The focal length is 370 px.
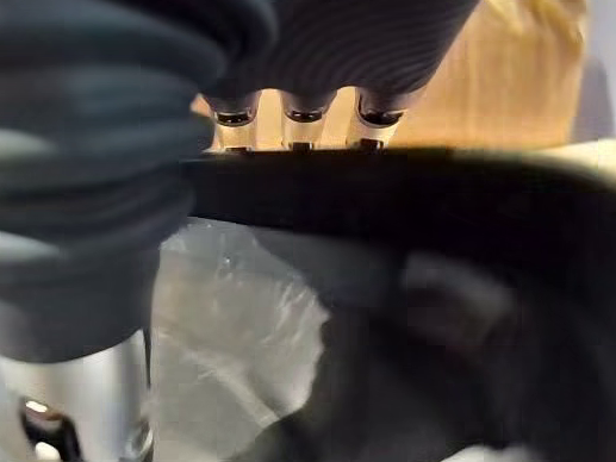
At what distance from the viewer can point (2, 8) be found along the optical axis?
37 millimetres

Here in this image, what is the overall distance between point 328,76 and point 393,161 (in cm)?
4.5

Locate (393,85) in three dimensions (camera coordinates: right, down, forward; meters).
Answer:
(0.021, -0.036, 0.101)

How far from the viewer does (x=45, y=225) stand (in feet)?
0.16

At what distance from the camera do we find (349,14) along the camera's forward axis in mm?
78

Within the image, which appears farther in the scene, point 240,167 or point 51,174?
point 240,167

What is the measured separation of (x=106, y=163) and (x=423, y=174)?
4.41 inches

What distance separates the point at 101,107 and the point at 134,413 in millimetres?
60

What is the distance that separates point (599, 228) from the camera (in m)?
0.13

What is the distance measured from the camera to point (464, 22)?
0.314 feet

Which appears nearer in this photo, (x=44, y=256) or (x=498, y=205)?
(x=44, y=256)

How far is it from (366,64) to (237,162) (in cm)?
5.4

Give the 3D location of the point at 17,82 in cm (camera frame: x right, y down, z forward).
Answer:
(-3.5, -1.8, 4.5)

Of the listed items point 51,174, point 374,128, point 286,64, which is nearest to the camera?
point 51,174

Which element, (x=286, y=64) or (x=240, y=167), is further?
(x=240, y=167)

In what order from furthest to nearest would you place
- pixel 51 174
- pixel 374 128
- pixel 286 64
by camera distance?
pixel 374 128 > pixel 286 64 > pixel 51 174

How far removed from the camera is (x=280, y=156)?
0.12 m

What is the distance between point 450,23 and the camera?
8.9 centimetres

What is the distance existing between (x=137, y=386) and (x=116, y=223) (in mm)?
39

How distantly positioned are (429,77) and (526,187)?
64 millimetres

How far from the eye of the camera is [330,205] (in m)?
0.14

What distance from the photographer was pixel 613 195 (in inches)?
4.75

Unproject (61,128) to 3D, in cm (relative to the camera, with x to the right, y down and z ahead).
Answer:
(-3.1, -1.3, 4.7)
